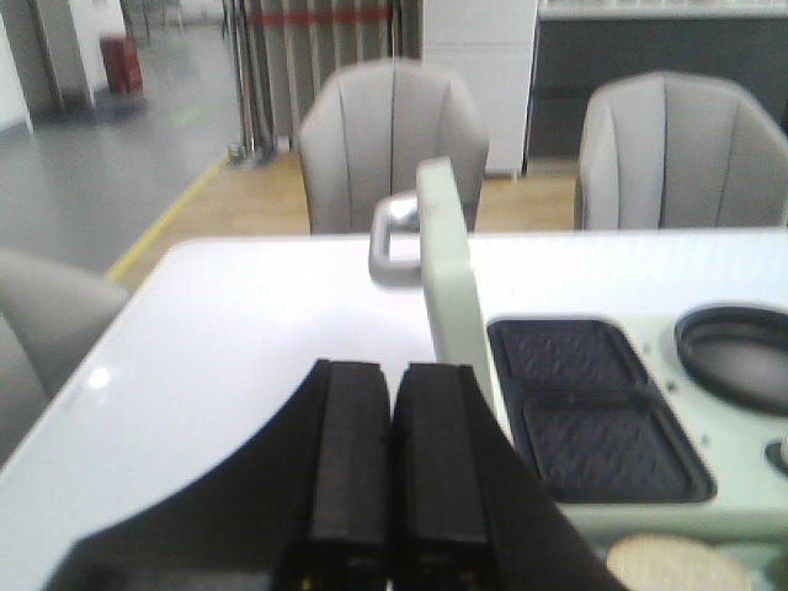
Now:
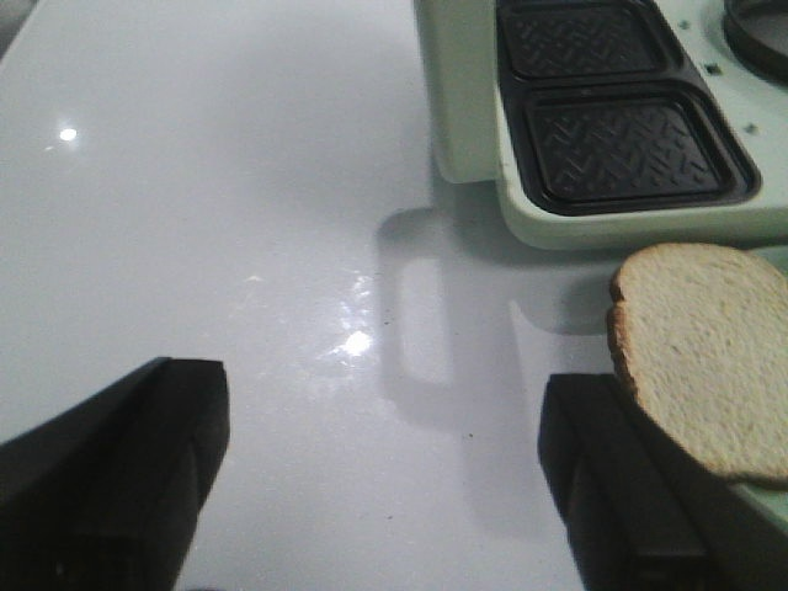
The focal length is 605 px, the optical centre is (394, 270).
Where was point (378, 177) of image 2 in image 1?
hidden
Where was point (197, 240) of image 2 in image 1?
hidden
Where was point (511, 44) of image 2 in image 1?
[511, 354]
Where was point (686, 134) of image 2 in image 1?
[654, 442]
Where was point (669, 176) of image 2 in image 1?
[642, 477]
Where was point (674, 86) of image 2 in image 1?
[641, 399]
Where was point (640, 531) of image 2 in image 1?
on the gripper
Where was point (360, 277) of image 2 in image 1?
hidden
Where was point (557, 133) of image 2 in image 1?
[549, 432]
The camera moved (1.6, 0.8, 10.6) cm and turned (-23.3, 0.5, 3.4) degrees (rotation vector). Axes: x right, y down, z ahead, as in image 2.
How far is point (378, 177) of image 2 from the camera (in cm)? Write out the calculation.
Same point in image 1: hidden, so can't triangulate
Depth: about 46.1 cm
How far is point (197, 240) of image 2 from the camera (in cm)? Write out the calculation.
Same point in image 1: hidden, so can't triangulate
Depth: about 43.0 cm
